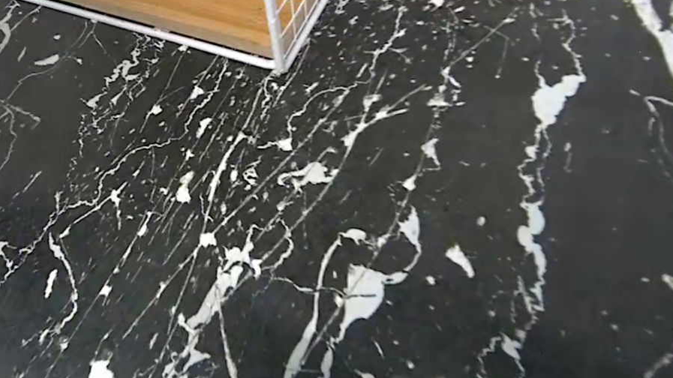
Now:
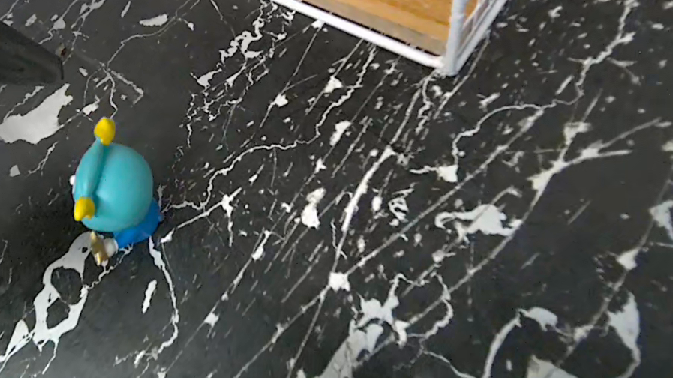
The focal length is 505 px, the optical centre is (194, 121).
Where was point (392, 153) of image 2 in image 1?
[243, 136]
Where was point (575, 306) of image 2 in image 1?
[377, 222]
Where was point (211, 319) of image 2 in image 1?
[106, 291]
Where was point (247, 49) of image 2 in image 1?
[127, 74]
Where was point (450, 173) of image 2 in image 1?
[286, 144]
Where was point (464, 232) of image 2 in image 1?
[298, 185]
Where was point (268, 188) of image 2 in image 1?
[149, 178]
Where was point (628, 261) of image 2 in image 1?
[409, 184]
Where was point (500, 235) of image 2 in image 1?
[323, 183]
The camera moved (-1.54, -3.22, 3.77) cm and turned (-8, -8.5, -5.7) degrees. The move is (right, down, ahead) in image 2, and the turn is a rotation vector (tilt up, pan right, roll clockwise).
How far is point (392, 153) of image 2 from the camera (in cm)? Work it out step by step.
Same point in image 1: (243, 136)
Lens distortion: small
Corrected for the turn = (243, 136) rotated by (8, 8.5, 5.7) degrees = (323, 73)
Shift in y = 73 - 153 = -80 px
Pixels from centre = 73 - 121 = -48 px
Depth = (focal length * move down - pixels from centre * move ahead) / shift = (505 * (-3.22) - (-48) * 3.77) / (-80) = (-1626.1 - (-180.96)) / (-80) = -1445.14 / (-80) = 18.1 cm
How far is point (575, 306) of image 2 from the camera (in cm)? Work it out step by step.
Same point in image 1: (377, 222)
Lens distortion: small, but non-square pixels can throw off triangulation
Depth ~ 14.6 cm
